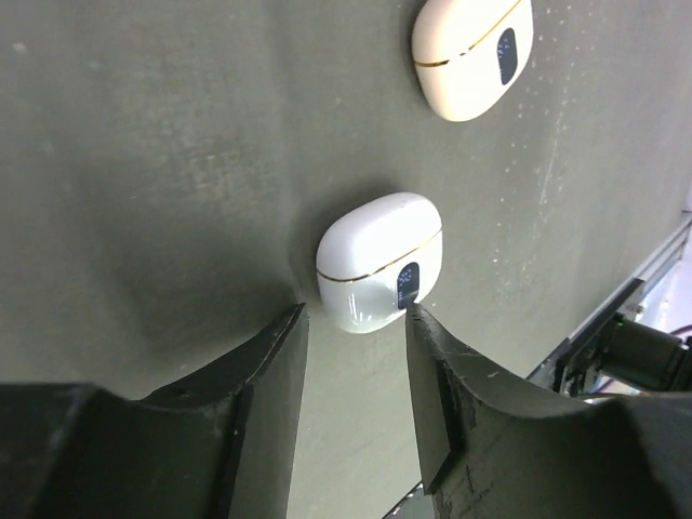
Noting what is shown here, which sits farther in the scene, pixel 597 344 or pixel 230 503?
pixel 597 344

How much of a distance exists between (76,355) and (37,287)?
0.021 metres

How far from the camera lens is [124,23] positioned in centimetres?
9.1

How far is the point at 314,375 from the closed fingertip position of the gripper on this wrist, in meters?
0.037

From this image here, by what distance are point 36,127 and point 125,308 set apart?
0.047 m

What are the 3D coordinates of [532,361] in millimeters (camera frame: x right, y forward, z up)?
(146, 340, -82)

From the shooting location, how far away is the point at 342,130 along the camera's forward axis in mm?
139

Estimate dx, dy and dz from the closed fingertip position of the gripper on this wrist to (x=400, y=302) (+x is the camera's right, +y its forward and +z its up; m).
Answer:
(0.016, 0.001, 0.004)

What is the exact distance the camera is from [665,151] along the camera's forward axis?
408 mm

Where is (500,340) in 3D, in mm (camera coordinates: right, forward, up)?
(99, 282, -53)

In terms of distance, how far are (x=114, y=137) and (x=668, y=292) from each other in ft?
2.543

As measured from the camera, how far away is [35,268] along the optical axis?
0.308 ft

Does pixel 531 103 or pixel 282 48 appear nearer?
pixel 282 48

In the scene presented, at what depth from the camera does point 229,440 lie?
7.0 centimetres

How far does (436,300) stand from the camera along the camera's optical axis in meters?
0.211

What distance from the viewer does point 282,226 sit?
0.444 ft

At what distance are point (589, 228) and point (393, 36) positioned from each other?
10.36 inches

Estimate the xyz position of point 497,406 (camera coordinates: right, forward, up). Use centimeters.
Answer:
(2.2, 6.4, -2.2)

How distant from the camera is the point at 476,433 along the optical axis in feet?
0.215

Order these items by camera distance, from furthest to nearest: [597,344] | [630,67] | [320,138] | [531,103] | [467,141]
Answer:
1. [597,344]
2. [630,67]
3. [531,103]
4. [467,141]
5. [320,138]

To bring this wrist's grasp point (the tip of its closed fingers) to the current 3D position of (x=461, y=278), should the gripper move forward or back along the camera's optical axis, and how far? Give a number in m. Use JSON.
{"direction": "forward", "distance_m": 0.072}

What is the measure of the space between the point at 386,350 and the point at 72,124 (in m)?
0.149

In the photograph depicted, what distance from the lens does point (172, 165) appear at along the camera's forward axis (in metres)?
0.107

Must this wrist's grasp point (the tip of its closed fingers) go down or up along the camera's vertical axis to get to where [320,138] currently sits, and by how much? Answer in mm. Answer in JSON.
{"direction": "up", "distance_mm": 58}

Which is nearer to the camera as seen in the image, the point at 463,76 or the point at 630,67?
the point at 463,76

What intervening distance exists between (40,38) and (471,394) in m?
0.107

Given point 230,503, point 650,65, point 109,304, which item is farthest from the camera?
point 650,65
